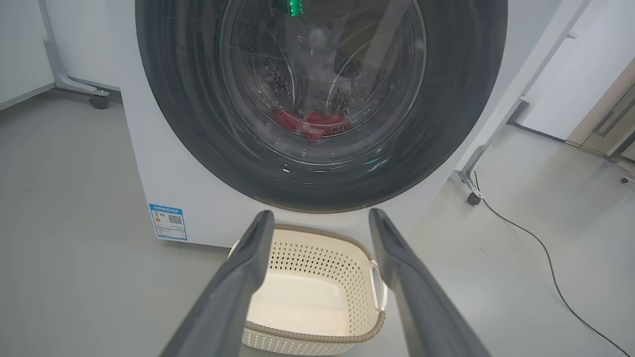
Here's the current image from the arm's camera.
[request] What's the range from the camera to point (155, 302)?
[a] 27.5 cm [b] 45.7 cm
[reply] b
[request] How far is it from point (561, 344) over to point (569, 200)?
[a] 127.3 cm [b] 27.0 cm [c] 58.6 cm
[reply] a
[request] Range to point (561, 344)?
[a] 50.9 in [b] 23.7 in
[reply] b
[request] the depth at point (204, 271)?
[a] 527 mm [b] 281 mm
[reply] a
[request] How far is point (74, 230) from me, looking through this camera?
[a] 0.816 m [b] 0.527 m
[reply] b
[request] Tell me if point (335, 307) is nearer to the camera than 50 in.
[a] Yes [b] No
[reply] a
